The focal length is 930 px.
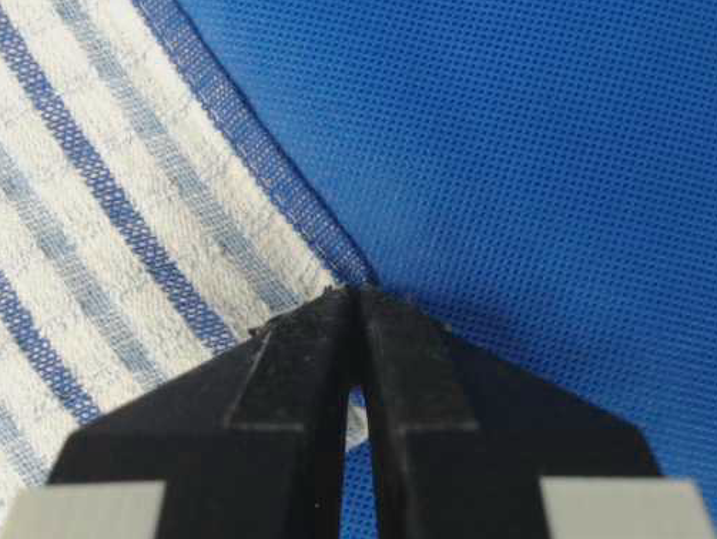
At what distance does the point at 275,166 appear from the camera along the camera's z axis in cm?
16.4

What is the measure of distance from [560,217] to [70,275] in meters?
0.086

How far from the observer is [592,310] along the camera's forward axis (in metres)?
0.155

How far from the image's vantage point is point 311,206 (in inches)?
6.85

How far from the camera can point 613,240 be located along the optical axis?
0.156m

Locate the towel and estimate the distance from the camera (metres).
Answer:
(46, 213), 0.163 metres

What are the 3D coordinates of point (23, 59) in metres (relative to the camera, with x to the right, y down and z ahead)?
(-0.060, -0.038, 0.166)

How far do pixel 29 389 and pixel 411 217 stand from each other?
0.260 feet

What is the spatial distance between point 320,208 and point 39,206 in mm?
50

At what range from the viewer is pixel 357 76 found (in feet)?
0.519

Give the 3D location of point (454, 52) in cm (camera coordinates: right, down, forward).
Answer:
(1.6, -3.7, 15.9)

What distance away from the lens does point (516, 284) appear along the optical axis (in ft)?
0.513

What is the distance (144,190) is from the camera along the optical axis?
16.3cm

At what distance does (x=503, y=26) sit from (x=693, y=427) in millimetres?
76

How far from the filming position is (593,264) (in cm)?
15.6
